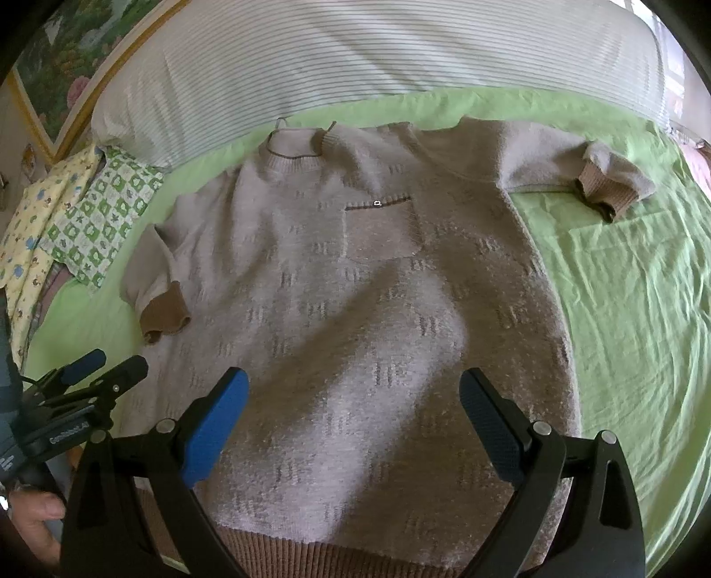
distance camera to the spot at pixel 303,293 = 25.5 centimeters
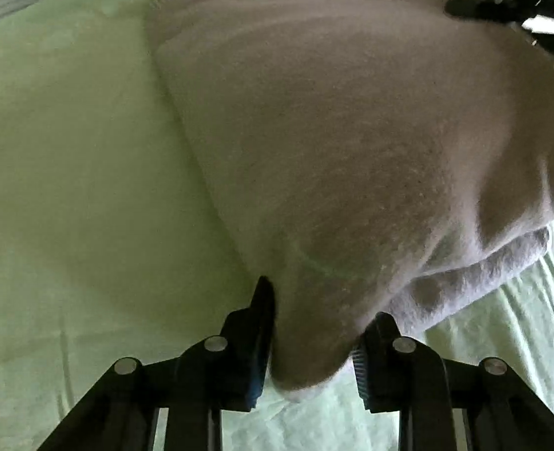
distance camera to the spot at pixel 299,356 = 9.5 centimeters
